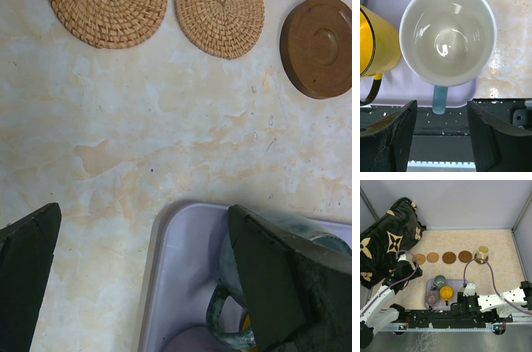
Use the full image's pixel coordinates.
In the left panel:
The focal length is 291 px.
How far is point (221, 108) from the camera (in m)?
0.29
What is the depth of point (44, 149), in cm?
23.9
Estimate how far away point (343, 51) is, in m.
0.32
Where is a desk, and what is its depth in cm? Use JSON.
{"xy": [51, 130], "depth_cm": 24.0}
